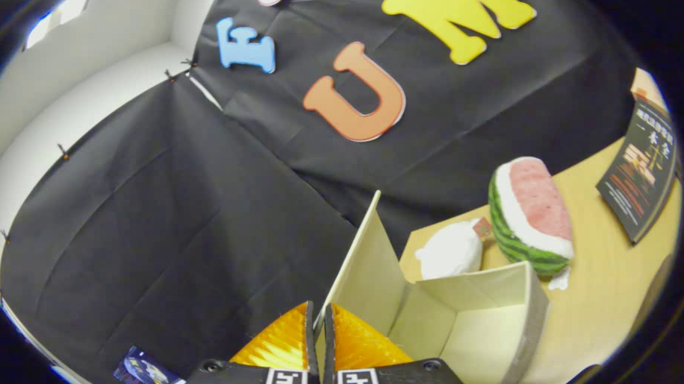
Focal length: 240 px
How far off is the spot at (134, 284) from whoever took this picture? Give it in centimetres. 57.6 cm
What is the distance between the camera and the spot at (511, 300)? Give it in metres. 0.276 m
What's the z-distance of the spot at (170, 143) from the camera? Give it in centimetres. 80.3 cm
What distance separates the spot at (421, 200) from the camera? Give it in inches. 32.2 in
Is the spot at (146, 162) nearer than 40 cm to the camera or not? no
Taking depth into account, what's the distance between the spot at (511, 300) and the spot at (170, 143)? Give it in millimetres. 1209 mm
